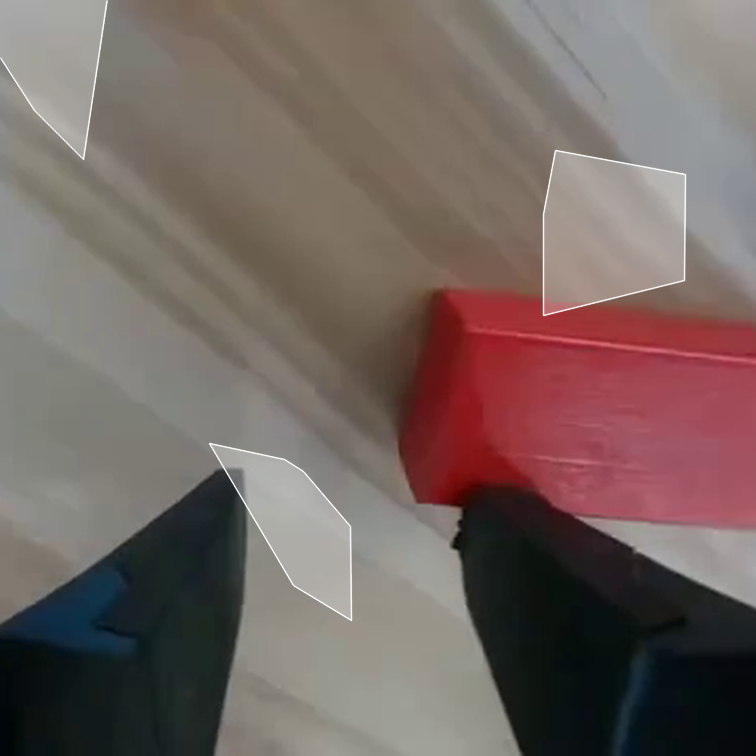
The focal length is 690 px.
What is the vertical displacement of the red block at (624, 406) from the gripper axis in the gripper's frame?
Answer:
up by 18 millimetres
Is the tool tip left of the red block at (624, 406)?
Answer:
yes
